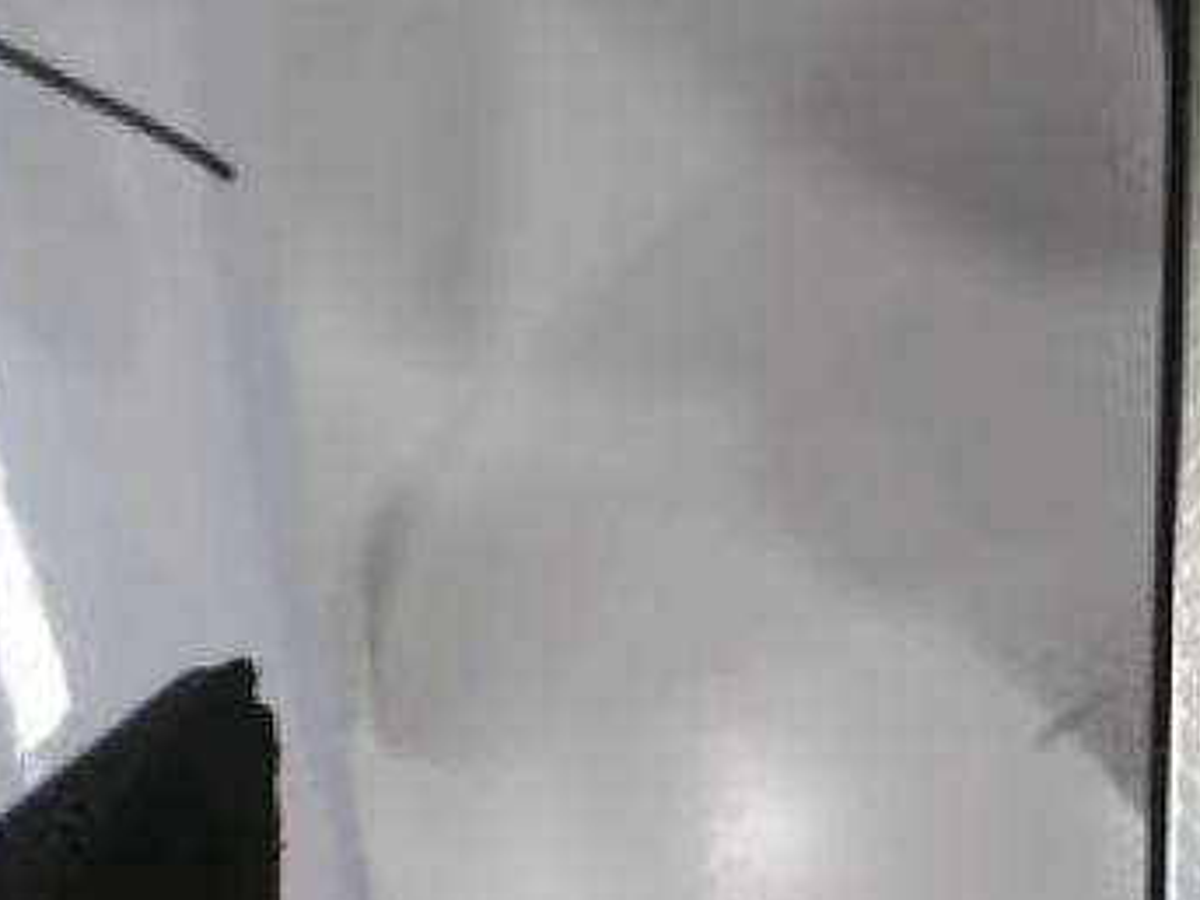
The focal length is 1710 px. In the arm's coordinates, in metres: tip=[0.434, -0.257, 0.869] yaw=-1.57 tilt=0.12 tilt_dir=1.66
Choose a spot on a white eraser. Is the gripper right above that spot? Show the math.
White eraser: at (729, 400)
Spot straight below the gripper: (766, 719)
Error right in the image ≈ -0.003 m
Error up in the image ≈ 0.024 m
Image right, in the arm's axes = (cos(yaw), sin(yaw)) = (cos(-1.57), sin(-1.57)) = (0.001, -1.000)
Image up, in the arm's axes = (-sin(yaw), cos(yaw)) = (1.000, 0.001)
Move = error right · image right + error up · image up = -0.003 · (0.001, -1.000) + 0.024 · (1.000, 0.001) = (0.024, 0.003) m
New position = tip + move = (0.434, -0.257) + (0.024, 0.003) = (0.458, -0.254) m
Length of the move = √(0.024² + 0.003²) = 0.024 m
Lined up (within 0.02 m)? 0.024 ≥ 0.02, so no
